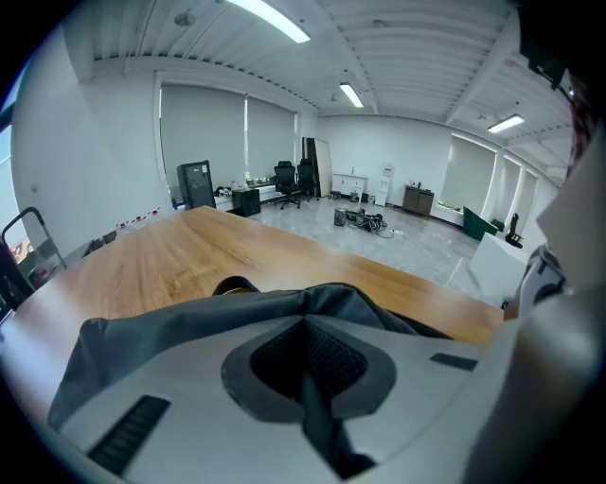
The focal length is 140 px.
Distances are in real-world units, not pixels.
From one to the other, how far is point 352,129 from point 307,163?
192.5 centimetres

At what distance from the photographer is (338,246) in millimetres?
1991

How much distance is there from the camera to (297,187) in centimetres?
368.7

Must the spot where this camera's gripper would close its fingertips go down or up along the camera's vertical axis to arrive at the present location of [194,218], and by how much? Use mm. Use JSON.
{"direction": "up", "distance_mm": 144}

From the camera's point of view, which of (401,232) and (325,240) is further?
(401,232)

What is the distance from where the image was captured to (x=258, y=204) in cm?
294.9

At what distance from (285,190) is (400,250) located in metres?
2.859

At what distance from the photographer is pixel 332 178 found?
450.9 centimetres

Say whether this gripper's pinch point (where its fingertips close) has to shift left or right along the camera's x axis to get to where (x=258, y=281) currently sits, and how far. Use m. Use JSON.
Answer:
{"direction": "left", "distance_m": 0.071}

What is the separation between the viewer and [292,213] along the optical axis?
3071 millimetres

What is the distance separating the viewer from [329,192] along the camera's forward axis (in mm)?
4799

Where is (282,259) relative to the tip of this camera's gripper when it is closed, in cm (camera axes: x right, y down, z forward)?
(-4.2, -2.7, 13.9)

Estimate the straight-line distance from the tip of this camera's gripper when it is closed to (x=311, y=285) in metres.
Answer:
0.089

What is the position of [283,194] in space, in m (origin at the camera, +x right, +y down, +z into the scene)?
(-0.477, -1.299, 3.543)

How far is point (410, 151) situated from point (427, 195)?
138.8 centimetres

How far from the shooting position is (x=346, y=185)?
4.354 metres

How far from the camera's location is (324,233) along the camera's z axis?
233.0cm

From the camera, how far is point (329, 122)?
13.238 feet

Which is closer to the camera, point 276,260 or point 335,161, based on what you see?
point 276,260

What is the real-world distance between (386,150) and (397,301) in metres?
5.101

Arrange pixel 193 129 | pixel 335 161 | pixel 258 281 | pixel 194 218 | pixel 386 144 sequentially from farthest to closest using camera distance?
pixel 335 161 > pixel 386 144 > pixel 193 129 > pixel 194 218 > pixel 258 281

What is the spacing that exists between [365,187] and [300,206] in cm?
246.9

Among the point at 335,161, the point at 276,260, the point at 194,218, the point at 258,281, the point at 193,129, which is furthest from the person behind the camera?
the point at 335,161

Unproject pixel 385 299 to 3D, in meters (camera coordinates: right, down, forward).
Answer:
(0.116, 0.076, 0.175)

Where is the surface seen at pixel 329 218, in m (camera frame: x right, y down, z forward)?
(0.554, -0.533, 2.891)

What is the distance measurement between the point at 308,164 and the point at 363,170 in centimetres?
180.2
